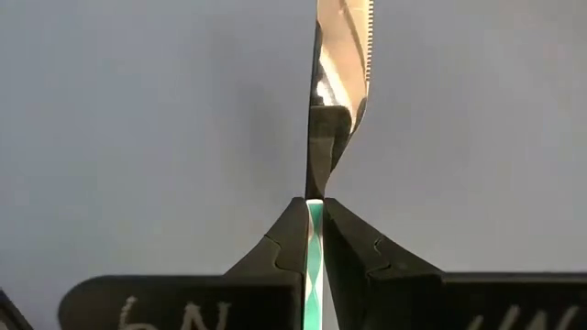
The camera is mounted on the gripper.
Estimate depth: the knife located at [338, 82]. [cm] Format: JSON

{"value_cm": 9.5}

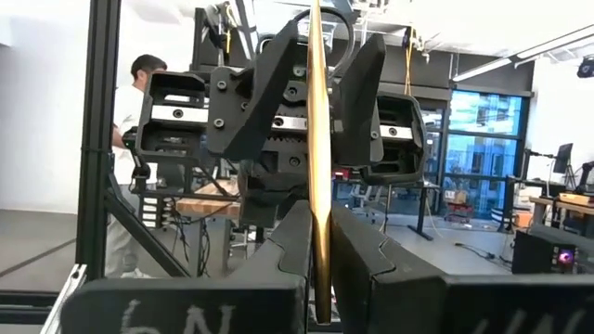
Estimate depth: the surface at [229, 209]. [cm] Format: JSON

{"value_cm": 176.2}

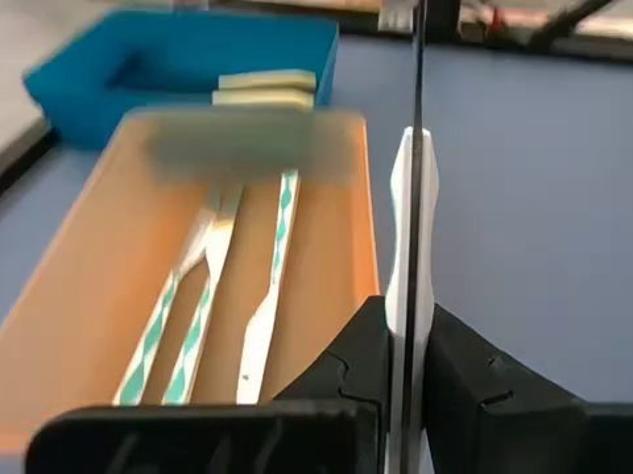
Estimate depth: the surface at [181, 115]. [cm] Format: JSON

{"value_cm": 35.0}

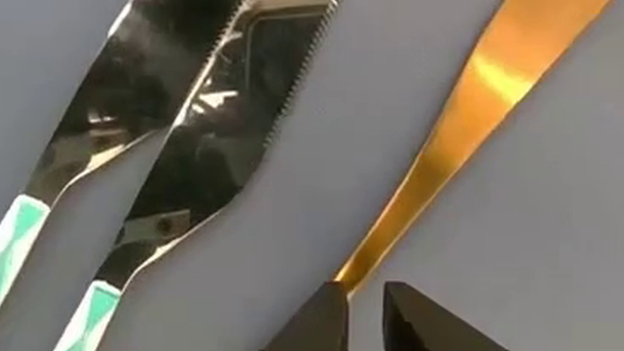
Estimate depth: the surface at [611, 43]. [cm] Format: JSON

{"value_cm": 11.2}

